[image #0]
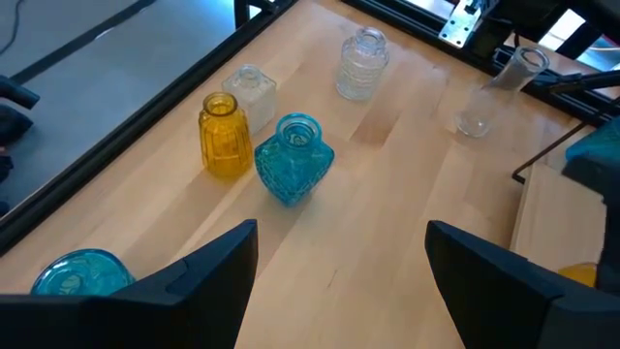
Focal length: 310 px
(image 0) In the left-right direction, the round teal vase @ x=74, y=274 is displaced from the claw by 21 centimetres to the left.
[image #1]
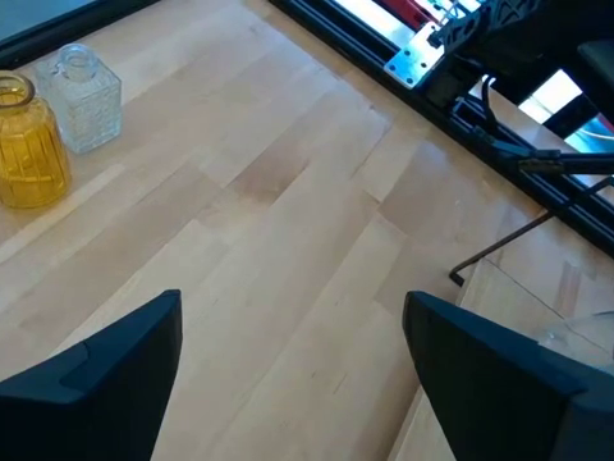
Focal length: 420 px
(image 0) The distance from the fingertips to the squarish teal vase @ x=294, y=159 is 22 centimetres.
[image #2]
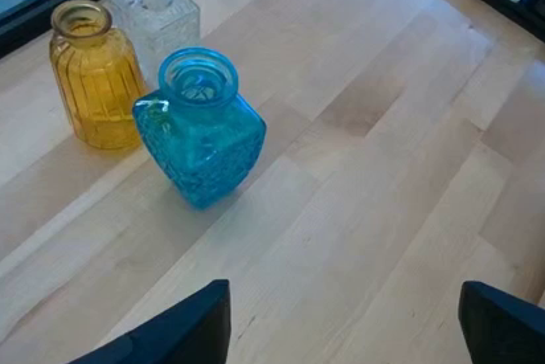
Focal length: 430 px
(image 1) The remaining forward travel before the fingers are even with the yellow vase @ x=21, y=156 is 21 centimetres.
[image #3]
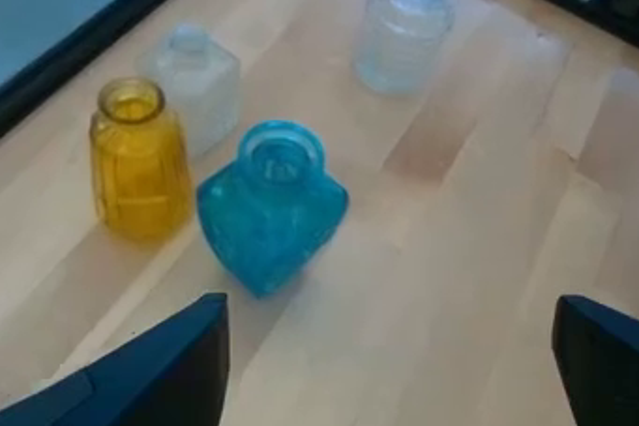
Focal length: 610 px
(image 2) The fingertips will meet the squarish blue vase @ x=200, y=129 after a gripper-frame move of 8 centimetres to the left, 2 centimetres up and 18 centimetres forward.
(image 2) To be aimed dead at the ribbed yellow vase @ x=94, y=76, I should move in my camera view up.
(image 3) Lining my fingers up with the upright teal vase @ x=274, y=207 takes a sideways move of 4 centimetres to the left.
